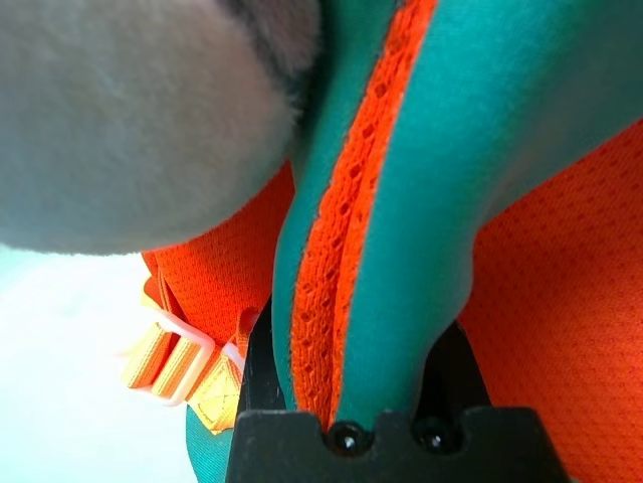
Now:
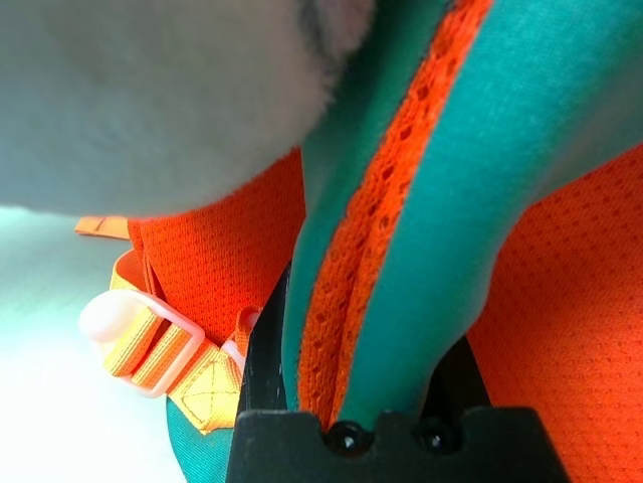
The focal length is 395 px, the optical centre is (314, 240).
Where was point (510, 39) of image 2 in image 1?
moved
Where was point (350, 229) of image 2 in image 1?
moved
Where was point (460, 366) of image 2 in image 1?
on the gripper
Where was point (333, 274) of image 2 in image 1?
moved
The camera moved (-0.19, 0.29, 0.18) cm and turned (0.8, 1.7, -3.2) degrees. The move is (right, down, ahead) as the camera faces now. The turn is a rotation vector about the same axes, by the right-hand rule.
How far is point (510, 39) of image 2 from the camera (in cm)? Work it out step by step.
Match in image 1: it moved, so can't triangulate
Estimated depth ≈ 4.5 cm
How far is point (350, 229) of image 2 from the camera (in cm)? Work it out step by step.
Match in image 1: it moved, so can't triangulate
Estimated depth ≈ 6.2 cm
